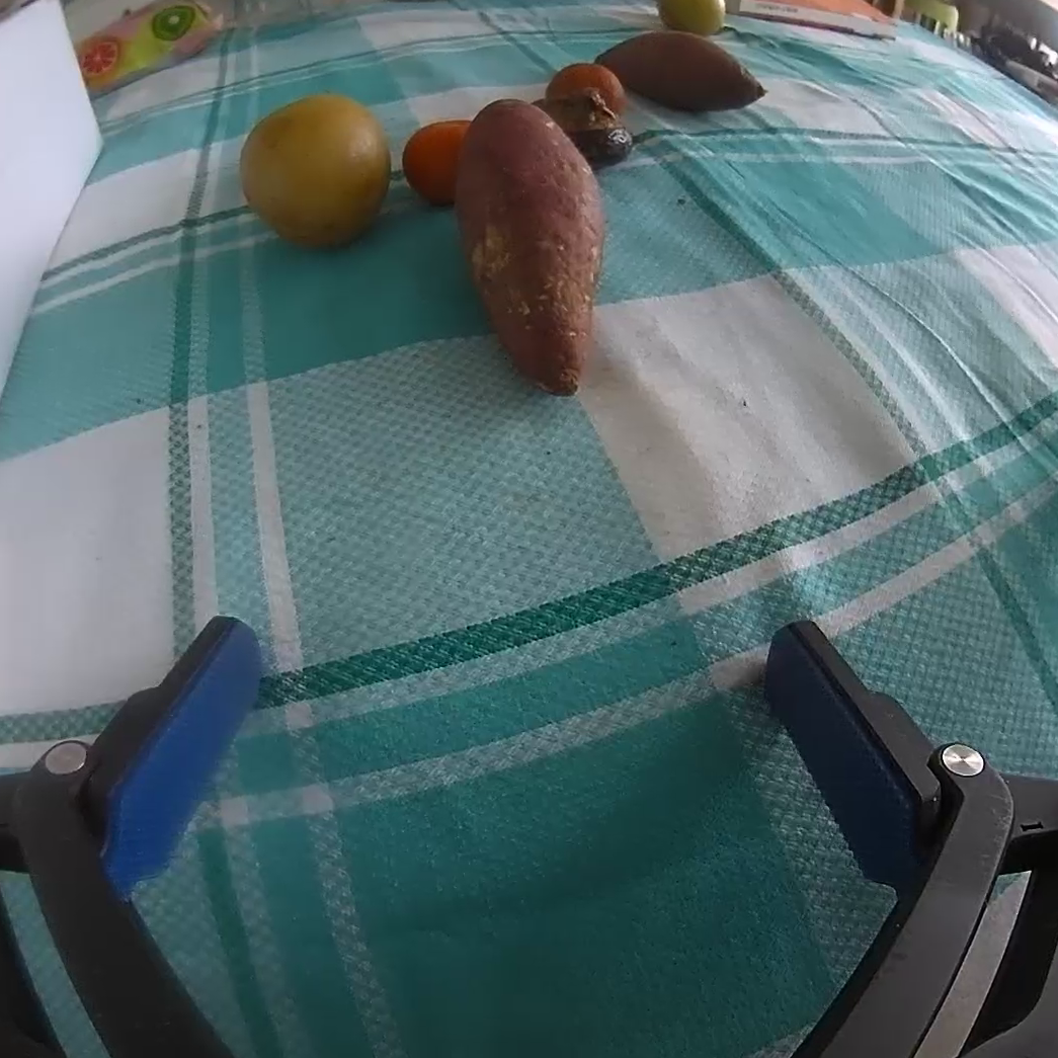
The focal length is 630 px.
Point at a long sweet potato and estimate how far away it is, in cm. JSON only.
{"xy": [534, 239], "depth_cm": 14.4}
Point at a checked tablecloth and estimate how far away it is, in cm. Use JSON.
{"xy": [721, 387], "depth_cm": 15.1}
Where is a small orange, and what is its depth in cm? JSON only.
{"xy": [437, 157], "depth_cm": 18.7}
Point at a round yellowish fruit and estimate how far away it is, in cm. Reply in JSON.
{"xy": [314, 168], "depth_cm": 16.0}
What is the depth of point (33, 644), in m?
0.11
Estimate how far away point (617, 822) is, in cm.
9.3
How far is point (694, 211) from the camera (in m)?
0.20
